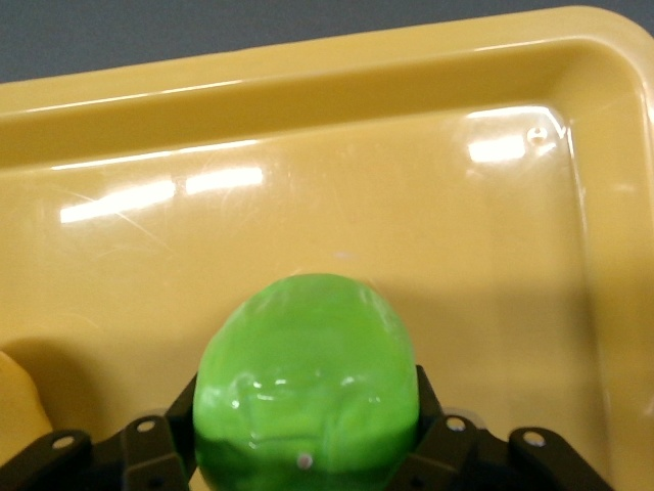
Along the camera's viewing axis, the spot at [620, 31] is 14.3 cm out.
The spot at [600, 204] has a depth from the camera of 16.6 cm.
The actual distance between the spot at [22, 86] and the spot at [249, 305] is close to 12.2 cm.
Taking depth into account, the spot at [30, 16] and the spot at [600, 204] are 26.4 cm apart.
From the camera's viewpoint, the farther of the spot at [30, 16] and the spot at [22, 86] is the spot at [30, 16].
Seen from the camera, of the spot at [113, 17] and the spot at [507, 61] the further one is the spot at [113, 17].
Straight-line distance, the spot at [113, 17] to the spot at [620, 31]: 20.7 cm.
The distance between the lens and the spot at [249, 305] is 12.3 cm.
